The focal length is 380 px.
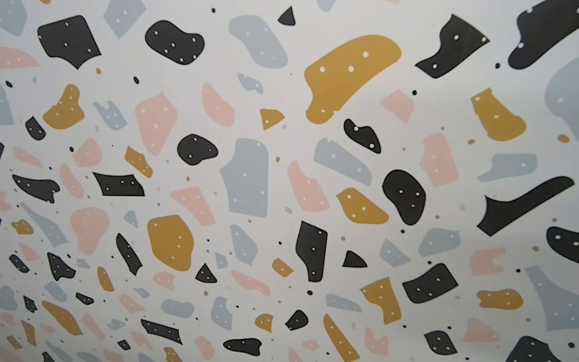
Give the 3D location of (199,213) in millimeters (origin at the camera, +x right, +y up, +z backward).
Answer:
(-81, -27, -358)

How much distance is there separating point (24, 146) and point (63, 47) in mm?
127

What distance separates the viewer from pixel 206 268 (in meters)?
0.389

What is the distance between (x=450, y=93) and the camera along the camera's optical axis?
23.1 cm

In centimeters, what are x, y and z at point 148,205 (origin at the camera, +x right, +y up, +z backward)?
(-13.2, -2.2, -37.6)

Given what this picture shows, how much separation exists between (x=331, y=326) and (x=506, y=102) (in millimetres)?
242

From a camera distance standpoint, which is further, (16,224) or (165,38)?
(16,224)

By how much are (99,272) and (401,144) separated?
14.67 inches

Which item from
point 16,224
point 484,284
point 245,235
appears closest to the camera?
point 484,284

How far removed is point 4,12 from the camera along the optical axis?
0.332 meters

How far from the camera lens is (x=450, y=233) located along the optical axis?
0.898 feet

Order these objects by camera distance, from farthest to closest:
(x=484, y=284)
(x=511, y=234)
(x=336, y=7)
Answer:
(x=484, y=284)
(x=511, y=234)
(x=336, y=7)

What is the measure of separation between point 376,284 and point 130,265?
0.268m

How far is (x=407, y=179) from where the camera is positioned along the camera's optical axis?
26.7 centimetres

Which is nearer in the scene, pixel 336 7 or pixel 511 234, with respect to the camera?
pixel 336 7

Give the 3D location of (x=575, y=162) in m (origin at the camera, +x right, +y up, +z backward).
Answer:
(0.177, 0.010, -0.221)

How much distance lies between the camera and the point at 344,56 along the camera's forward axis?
0.246 metres

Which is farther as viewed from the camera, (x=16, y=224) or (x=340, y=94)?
(x=16, y=224)

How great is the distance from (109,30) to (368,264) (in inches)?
10.53

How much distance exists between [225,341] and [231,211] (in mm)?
171

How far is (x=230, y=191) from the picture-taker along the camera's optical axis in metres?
0.332

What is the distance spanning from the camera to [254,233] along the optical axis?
1.130 feet

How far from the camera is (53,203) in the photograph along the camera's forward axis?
425 mm
